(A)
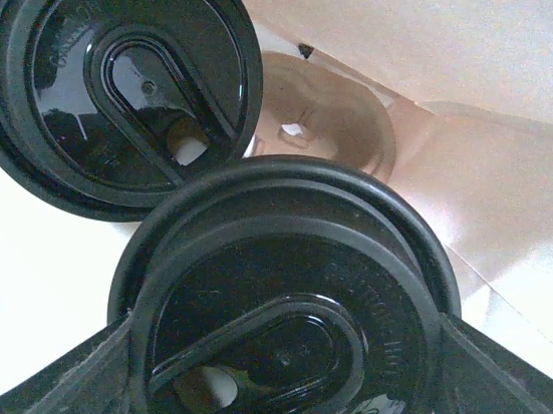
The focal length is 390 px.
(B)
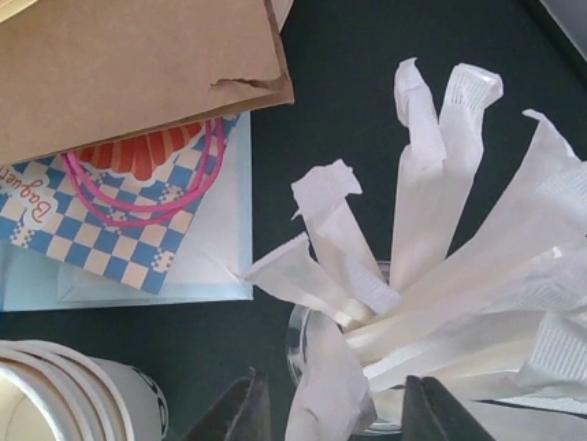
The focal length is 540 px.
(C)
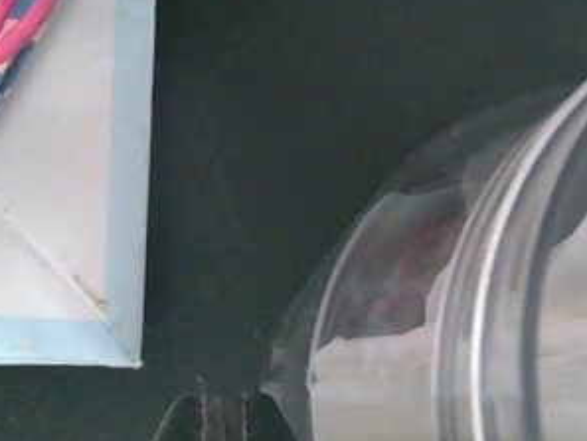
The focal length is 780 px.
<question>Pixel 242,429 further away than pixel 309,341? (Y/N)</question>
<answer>N</answer>
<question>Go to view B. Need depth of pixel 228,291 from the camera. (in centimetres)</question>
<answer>~30.8cm</answer>
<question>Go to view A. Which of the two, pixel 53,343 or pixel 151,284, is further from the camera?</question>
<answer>pixel 53,343</answer>
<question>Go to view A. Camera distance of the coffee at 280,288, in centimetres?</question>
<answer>~8.3cm</answer>
